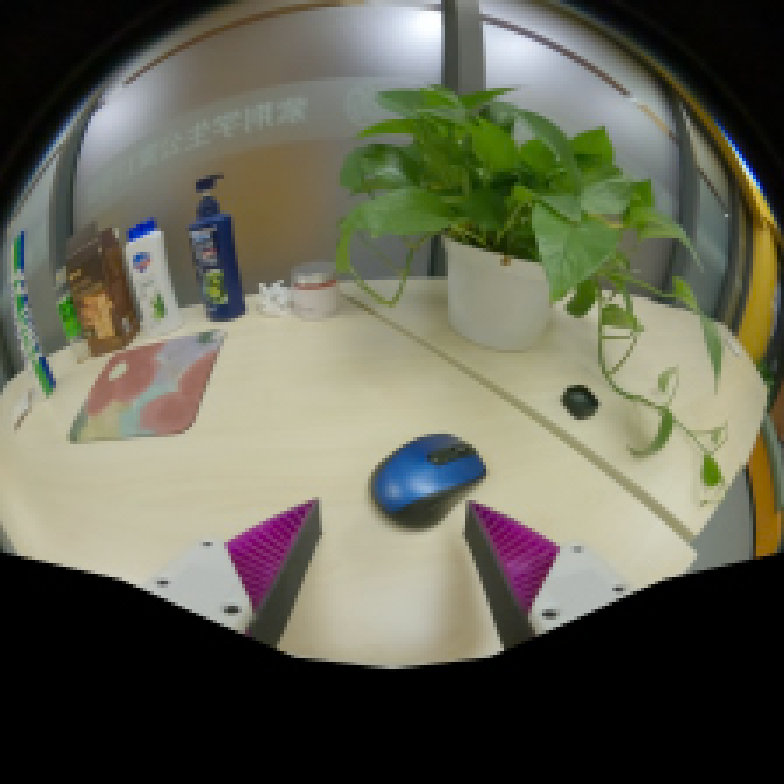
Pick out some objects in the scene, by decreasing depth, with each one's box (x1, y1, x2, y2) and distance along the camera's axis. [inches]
dark blue pump bottle: [189, 175, 245, 322]; 13.3 in
white bottle: [126, 220, 182, 336]; 12.7 in
small black plastic object: [564, 385, 598, 420]; 11.4 in
potted green plant: [336, 84, 724, 494]; 9.8 in
blue computer mouse: [371, 434, 486, 528]; 7.9 in

